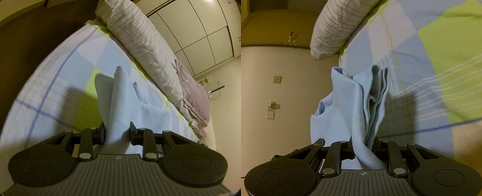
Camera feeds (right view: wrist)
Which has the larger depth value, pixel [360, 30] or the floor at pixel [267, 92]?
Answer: the floor at pixel [267, 92]
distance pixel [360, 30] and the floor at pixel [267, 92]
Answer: 120.5 cm
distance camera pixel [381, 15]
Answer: 29.9 cm
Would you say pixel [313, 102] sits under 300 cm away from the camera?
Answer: yes
